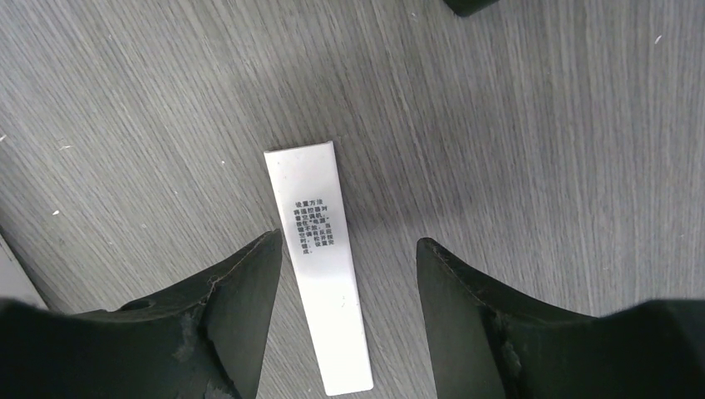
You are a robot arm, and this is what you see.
The TCP must translate sideways to align with the cover located at (321, 250), by 1.3 cm to the left.
Measured along the approach axis, the fingertips are short of the cover located at (321, 250) by 0.8 cm.
